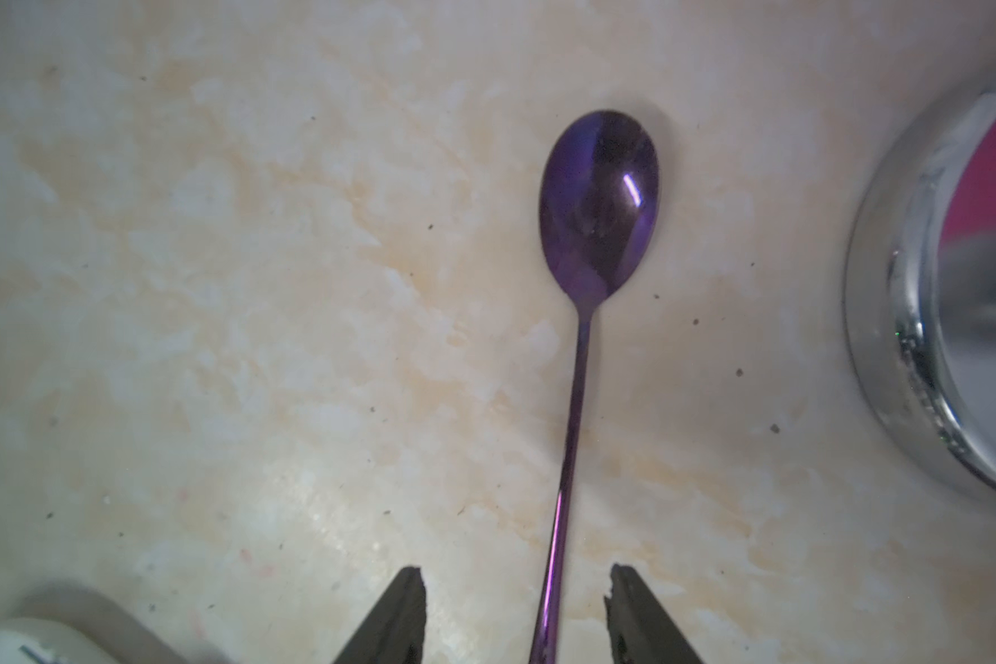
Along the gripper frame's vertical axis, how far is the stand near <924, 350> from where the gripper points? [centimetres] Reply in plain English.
The up/down offset of the stand near <924, 350> from the tool axis, in the gripper's own frame, is 3.7 cm up.
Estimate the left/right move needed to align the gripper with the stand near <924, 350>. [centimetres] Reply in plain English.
Centering the tool tip on the stand near <924, 350> calls for a sideways translation of 11.3 cm to the right.
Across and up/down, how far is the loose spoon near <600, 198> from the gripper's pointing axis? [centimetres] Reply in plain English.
The alignment correction needed for the loose spoon near <600, 198> in the gripper's frame is 2.1 cm to the right and 7.2 cm up.
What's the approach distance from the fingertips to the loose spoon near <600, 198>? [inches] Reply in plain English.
The gripper's remaining advance to be level with the loose spoon near <600, 198> is 3.0 in.
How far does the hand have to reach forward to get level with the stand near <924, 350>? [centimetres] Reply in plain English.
In the gripper's forward direction, the gap from the tips to the stand near <924, 350> measures 3.9 cm.
